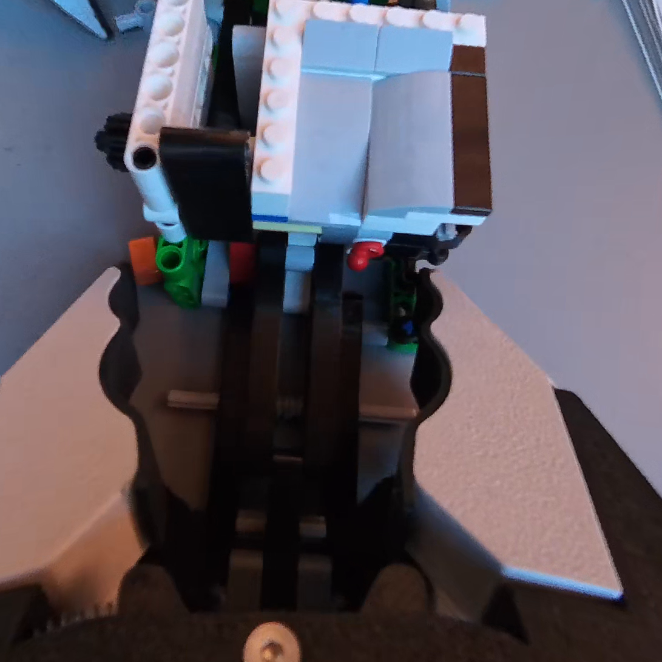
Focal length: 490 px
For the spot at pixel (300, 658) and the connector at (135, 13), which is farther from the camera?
connector at (135, 13)
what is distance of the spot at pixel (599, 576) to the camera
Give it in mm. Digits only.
65
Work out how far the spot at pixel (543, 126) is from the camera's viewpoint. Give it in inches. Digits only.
7.2
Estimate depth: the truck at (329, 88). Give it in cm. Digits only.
10.3
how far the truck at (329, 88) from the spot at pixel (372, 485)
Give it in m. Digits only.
0.104
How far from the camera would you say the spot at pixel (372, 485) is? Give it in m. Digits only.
0.143
